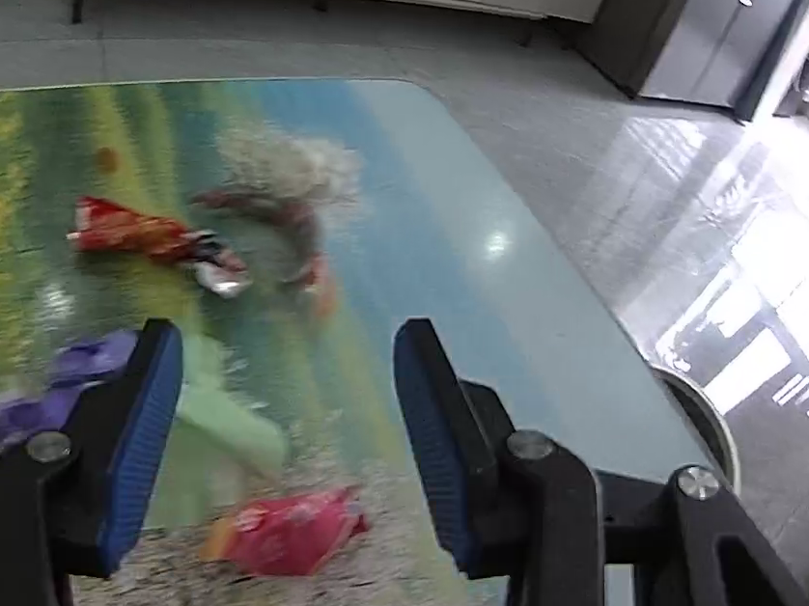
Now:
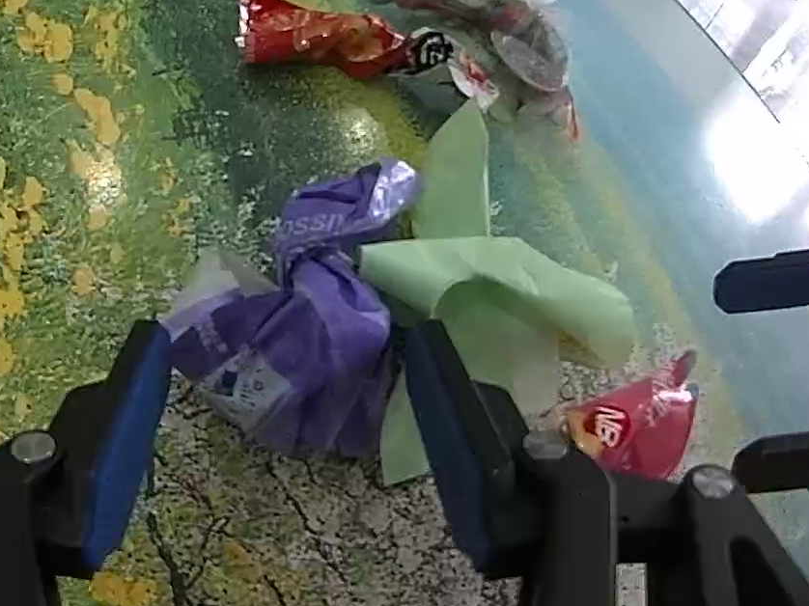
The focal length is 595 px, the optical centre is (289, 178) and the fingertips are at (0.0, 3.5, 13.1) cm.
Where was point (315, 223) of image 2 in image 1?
[66, 365]
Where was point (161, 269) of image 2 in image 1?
[1, 382]
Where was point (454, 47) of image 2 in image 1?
[221, 246]
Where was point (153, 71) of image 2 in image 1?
[19, 250]
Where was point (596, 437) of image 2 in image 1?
[235, 529]
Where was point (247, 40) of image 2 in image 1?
[81, 233]
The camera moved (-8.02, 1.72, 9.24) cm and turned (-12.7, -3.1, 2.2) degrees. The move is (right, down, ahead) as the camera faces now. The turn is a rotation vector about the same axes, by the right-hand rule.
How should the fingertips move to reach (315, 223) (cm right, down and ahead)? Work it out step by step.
Same point in image 1: (66, 365)
Lens distortion: too large to triangulate
Depth by eye ≈ 15.1 cm
Right of the camera = (x − centre x) × depth ÷ focal length = (315 − 289) × 15.1 ÷ 595 = 0.7 cm
Down from the camera = (y − centre y) × depth ÷ focal length = (223 − 178) × 15.1 ÷ 595 = 1.1 cm
Offset = (right, down, depth) − fingertips = (0.7, 1.1, 15.1) − (0.0, 3.5, 13.1) = (0.7, -2.4, 2.0) cm
Is that point where the fingertips would close? no
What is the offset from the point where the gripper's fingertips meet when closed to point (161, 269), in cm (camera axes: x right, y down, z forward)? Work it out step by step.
Same point in image 1: (1, 382)
Lens distortion: too large to triangulate
Depth by eye ≈ 17.1 cm
Right of the camera = (x − centre x) × depth ÷ focal length = (161 − 289) × 17.1 ÷ 595 = -3.7 cm
Down from the camera = (y − centre y) × depth ÷ focal length = (269 − 178) × 17.1 ÷ 595 = 2.6 cm
Offset = (right, down, depth) − fingertips = (-3.7, 2.6, 17.1) − (0.0, 3.5, 13.1) = (-3.7, -0.9, 4.0) cm
Is that point where the fingertips would close? no
